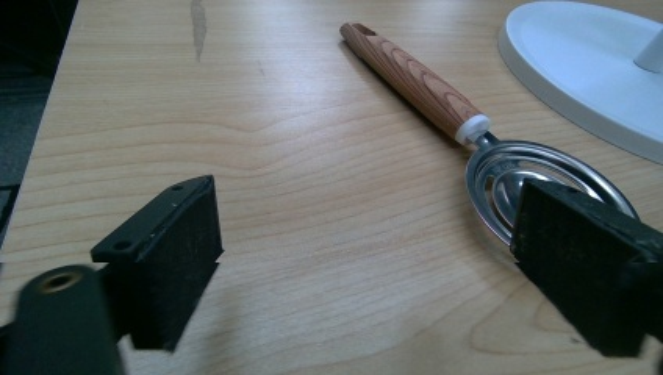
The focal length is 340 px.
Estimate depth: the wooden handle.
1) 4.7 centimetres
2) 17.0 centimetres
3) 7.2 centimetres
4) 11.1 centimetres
2) 17.0 centimetres
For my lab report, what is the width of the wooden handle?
2.0 centimetres
